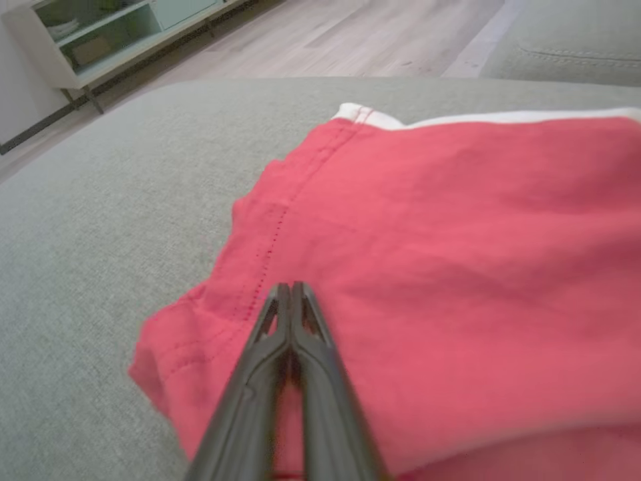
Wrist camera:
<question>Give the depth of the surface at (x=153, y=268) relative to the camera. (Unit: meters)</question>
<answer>0.169 m.</answer>
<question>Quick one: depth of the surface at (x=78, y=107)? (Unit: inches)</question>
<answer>68.1 in.</answer>
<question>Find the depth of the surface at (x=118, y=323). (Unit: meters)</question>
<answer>0.148 m.</answer>
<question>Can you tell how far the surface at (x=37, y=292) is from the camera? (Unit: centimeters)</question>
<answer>18.1 cm.</answer>
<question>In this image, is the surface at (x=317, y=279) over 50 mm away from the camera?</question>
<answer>Yes.</answer>
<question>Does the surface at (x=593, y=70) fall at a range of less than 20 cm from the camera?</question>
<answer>No.</answer>
